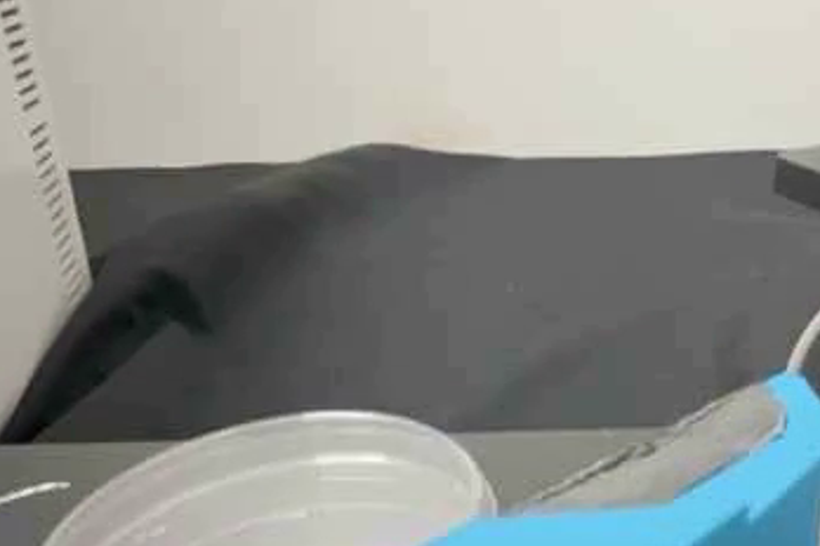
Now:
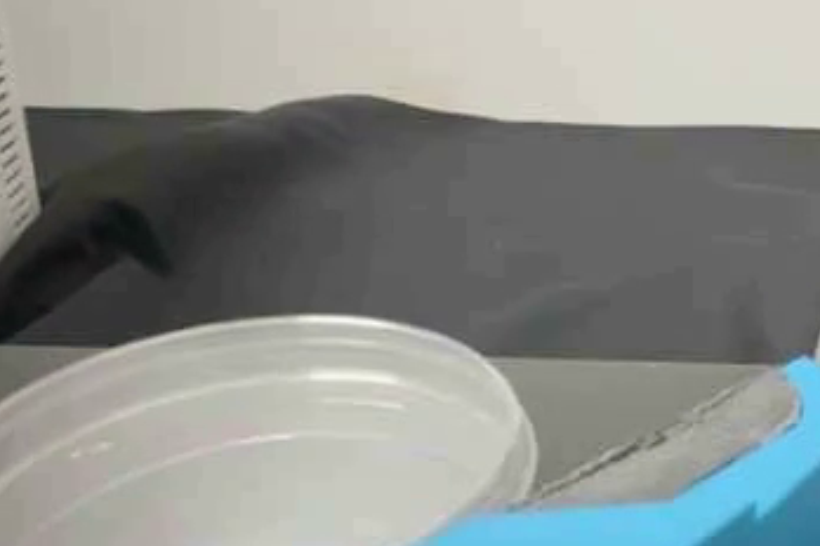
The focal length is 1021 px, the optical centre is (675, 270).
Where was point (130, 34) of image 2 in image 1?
[164, 98]
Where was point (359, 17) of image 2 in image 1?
[375, 72]
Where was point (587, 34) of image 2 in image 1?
[590, 76]
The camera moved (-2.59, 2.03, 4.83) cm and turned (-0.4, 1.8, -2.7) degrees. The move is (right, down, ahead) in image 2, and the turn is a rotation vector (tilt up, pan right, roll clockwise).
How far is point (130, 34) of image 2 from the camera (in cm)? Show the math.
Same point in image 1: (164, 98)
Lens distortion: too large to triangulate
Depth ~ 107.0 cm
